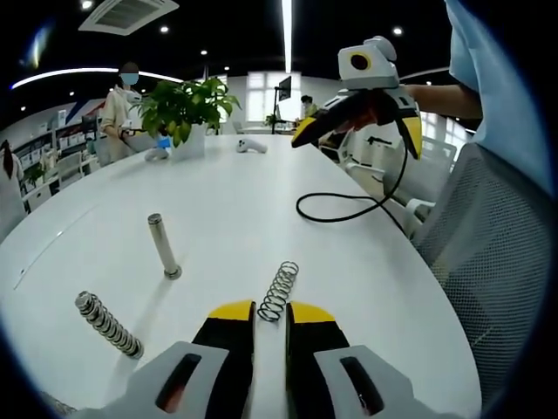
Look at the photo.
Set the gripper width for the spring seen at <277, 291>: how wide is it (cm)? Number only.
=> 1.7
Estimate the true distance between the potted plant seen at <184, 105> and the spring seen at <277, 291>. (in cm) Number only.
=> 61.8
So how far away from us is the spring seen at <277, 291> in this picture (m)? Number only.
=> 0.130
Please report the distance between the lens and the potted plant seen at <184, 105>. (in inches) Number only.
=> 18.5
